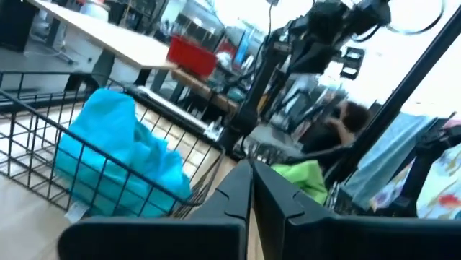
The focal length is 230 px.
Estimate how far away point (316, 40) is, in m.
0.430
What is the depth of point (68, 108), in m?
0.519
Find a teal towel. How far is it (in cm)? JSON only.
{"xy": [106, 125], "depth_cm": 33.4}
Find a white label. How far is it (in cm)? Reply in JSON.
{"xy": [79, 209], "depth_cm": 30.2}
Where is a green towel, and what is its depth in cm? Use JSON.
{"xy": [301, 173], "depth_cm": 58.5}
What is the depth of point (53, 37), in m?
3.197
